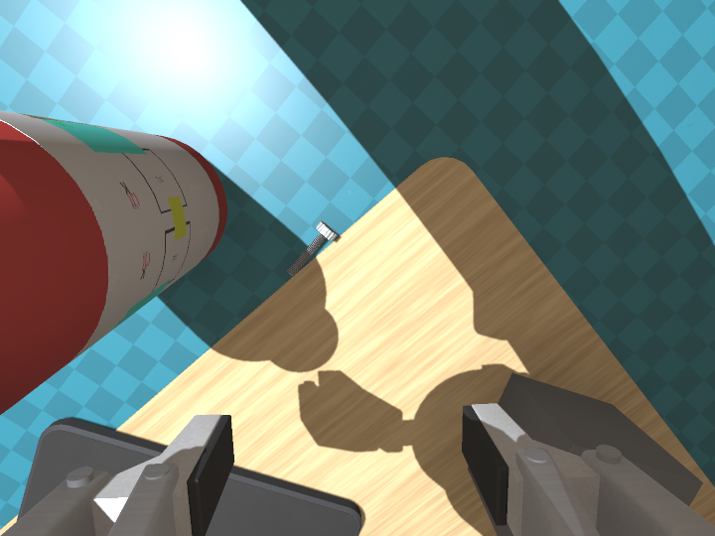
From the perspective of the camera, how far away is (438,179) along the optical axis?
0.190 meters

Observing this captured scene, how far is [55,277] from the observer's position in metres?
0.071

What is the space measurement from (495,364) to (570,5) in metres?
0.159

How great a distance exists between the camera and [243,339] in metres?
0.202

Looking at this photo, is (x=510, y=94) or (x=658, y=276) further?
(x=658, y=276)

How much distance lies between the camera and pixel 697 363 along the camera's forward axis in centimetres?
22.0

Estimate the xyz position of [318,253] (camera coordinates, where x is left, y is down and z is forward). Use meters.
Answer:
(0.018, -0.006, 0.195)

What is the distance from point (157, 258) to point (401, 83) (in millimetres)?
122

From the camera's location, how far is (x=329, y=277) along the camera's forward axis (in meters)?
0.197

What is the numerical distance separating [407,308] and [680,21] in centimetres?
16.5

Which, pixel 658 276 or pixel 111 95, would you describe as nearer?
pixel 111 95

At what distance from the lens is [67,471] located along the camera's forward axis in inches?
7.99

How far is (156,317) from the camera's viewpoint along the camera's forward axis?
0.649ft

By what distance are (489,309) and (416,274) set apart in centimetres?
3.9

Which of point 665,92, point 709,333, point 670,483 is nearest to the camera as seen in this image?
point 670,483

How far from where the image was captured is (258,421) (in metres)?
0.212

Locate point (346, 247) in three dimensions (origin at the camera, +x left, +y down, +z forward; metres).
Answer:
(0.005, -0.009, 0.194)
